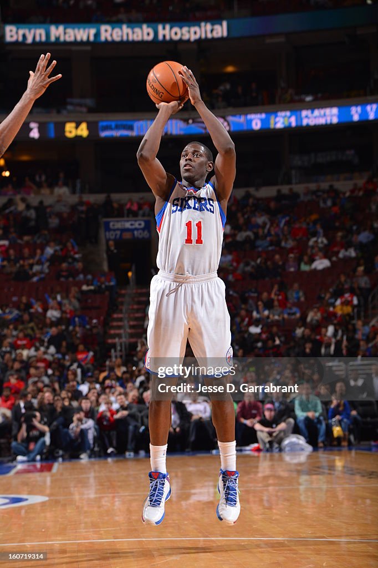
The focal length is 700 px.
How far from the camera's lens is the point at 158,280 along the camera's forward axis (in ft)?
17.2

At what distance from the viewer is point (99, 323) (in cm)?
1772

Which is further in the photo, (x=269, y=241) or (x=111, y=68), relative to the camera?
(x=111, y=68)

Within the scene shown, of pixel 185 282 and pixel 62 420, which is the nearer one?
pixel 185 282

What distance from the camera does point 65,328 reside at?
55.4 feet

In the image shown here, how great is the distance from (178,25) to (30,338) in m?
11.7

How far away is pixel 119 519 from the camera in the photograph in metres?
6.77

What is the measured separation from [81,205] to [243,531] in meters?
17.9

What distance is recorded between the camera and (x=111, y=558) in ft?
17.4

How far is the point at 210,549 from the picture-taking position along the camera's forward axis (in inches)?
218

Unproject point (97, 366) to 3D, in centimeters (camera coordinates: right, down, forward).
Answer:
(-213, 192, 1639)

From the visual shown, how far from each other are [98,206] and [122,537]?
17919 mm

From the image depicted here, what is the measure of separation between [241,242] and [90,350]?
257 inches

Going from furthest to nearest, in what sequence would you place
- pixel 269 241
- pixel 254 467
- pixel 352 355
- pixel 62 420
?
pixel 269 241 → pixel 352 355 → pixel 62 420 → pixel 254 467

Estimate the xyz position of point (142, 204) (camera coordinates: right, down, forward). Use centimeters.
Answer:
(-159, -268, 2375)

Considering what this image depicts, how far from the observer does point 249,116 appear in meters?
22.9

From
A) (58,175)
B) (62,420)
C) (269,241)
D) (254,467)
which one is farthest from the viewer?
(58,175)

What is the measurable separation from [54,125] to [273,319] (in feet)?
33.5

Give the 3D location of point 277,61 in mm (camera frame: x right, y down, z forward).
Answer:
(3418, -8583, 27109)

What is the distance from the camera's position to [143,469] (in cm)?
1058

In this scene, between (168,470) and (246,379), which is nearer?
(168,470)

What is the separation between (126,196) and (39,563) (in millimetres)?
19980

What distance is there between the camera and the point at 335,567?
4852 mm
